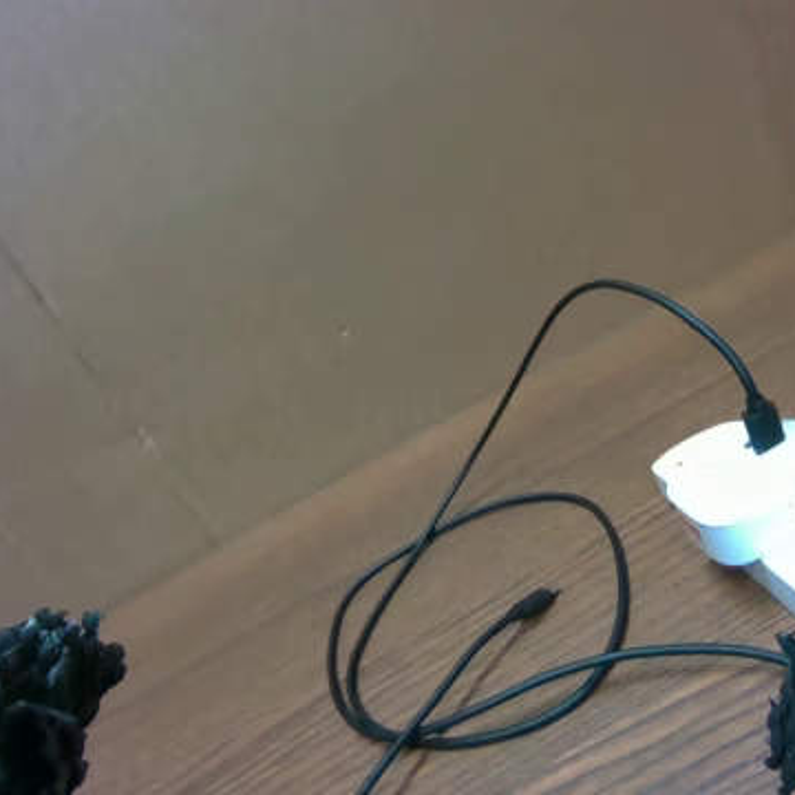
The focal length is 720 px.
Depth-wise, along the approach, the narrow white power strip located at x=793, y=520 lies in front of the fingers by 7.1 inches.
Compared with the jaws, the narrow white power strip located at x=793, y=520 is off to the right.
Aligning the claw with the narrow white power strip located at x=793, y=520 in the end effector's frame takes 5.7 inches right and 4.0 inches down.
